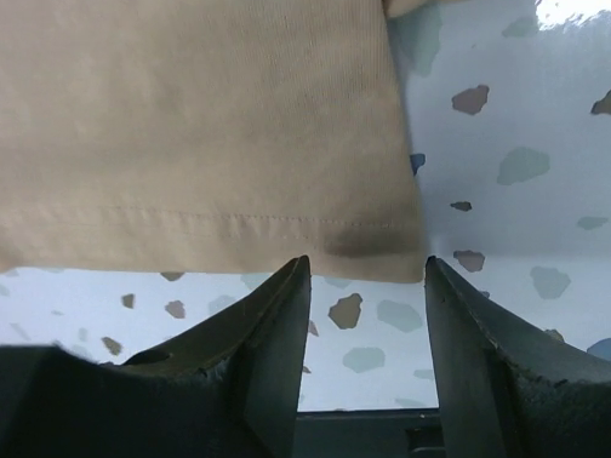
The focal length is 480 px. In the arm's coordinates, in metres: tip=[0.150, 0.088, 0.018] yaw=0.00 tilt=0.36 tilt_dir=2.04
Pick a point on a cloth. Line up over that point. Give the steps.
Cloth: at (187, 110)
Going straight down, the gripper lands at: (372, 246)
Gap right in the image ~ -0.056 m
Gap up in the image ~ 0.045 m
Image right, in the arm's axes = (cos(yaw), sin(yaw)) = (cos(0.00), sin(0.00)) = (1.000, 0.000)
Image up, in the arm's axes = (-sin(yaw), cos(yaw)) = (0.000, 1.000)
Move = gap right * image right + gap up * image up = -0.056 * (1.000, 0.000) + 0.045 * (0.000, 1.000) = (-0.056, 0.045) m
Target = tip + move = (0.150, 0.088) + (-0.056, 0.045) = (0.094, 0.133) m
Length of the move = sqrt((-0.056)**2 + 0.045**2) = 0.072 m
Lined up before the move (within 0.02 m)? 0.072 >= 0.02, so no
